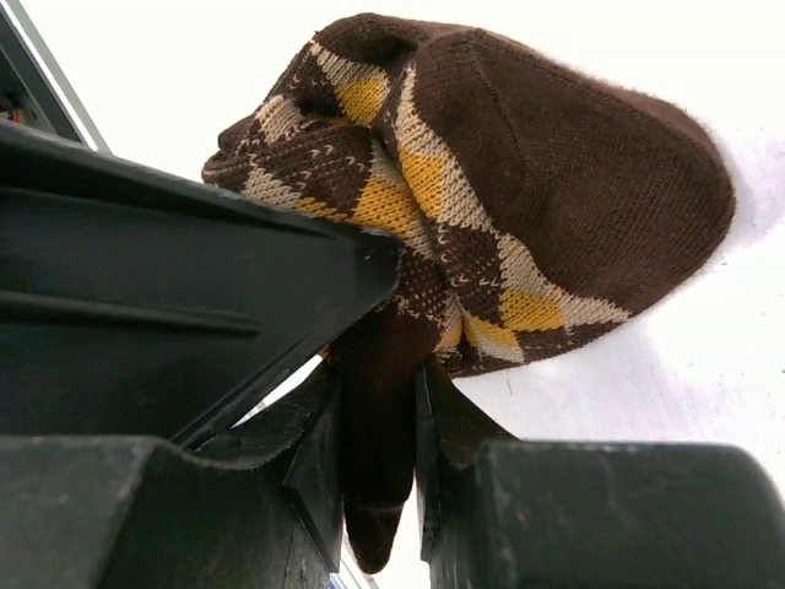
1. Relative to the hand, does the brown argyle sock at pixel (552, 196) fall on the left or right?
right
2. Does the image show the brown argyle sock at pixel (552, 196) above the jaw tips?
yes
